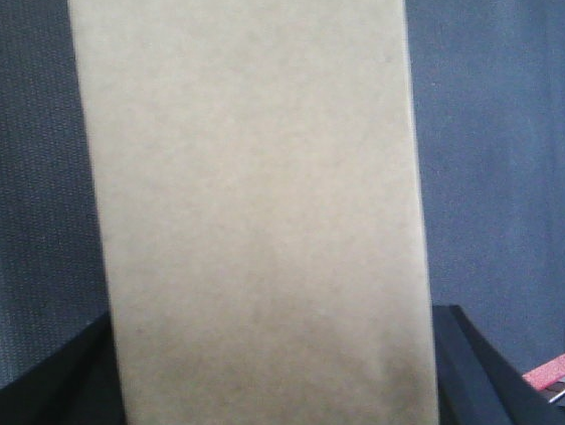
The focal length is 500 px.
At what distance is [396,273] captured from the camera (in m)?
0.076

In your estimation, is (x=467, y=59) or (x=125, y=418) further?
(x=467, y=59)

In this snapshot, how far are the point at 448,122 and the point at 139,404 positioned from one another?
38.4cm

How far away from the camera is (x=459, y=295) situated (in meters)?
0.424

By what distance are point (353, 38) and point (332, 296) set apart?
3.9 centimetres

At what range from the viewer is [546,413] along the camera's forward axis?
69 mm

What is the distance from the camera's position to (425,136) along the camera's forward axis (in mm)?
395

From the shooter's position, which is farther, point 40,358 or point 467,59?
point 467,59

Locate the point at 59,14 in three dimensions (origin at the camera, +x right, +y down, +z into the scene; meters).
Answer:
(-0.113, -0.100, 0.250)

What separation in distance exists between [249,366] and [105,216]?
0.031m

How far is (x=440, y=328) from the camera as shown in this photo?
0.088 m

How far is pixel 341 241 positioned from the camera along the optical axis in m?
0.075

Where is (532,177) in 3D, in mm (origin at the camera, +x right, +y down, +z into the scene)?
(234, -33, 473)

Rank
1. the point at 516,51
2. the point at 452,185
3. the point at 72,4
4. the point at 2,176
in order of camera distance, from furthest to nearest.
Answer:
the point at 516,51 > the point at 452,185 > the point at 2,176 > the point at 72,4

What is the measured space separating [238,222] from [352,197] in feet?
0.057

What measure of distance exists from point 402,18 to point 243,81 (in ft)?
0.086

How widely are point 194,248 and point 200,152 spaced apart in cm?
1.4

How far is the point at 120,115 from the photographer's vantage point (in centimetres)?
7.3

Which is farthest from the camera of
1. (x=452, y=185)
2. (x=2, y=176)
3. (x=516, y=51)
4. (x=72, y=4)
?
(x=516, y=51)

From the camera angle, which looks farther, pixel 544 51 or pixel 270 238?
pixel 544 51

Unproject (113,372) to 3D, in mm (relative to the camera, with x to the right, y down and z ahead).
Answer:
(-27, 25, 80)

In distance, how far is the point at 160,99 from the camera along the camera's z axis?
73 millimetres

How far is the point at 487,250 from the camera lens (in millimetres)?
441
